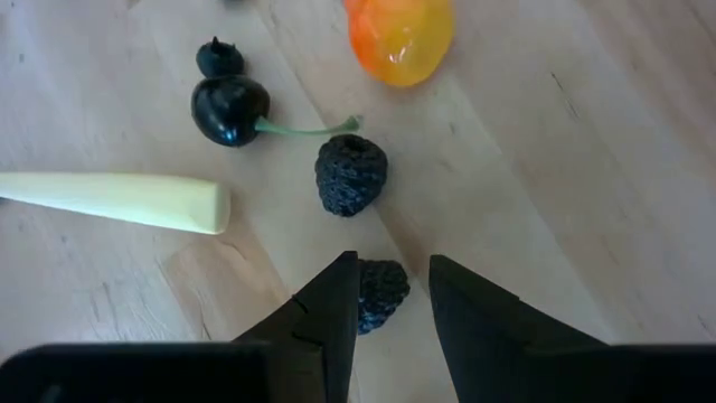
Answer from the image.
Operator: Which is at a greater distance from the camera, the orange-yellow fruit @ 399,39 or the pale knife handle @ 112,200?
Robot: the pale knife handle
Operator: Can you tell how far the smaller dark berry @ 219,57 is from the camera?
Robot: 4.9 in
Operator: the depth at the surface at 232,207?
Robot: 5.3 in
Operator: From this vantage point, how far off is the black cherry @ 228,109?
Robot: 4.6 in
Operator: How far is the smaller dark berry @ 219,57 located from the pale knife handle @ 112,200?
Robot: 2.6 in
Operator: Depth reading at the surface at 458,186?
Robot: 4.8 in
